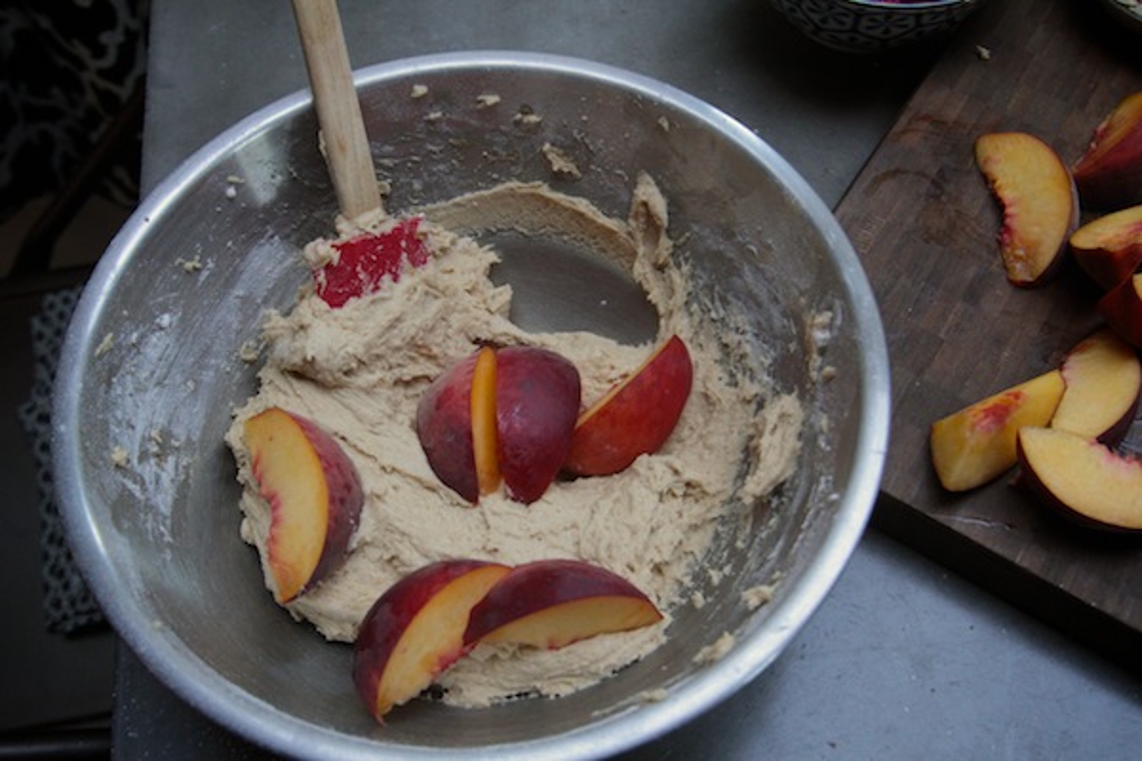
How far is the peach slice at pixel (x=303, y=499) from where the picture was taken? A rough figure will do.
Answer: about 57 centimeters
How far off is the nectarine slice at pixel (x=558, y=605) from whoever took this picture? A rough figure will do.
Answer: about 54 centimeters
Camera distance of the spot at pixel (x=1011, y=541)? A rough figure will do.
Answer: about 60 centimeters
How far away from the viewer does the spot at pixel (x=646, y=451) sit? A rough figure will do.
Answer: about 62 centimeters
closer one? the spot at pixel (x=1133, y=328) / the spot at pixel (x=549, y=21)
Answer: the spot at pixel (x=1133, y=328)
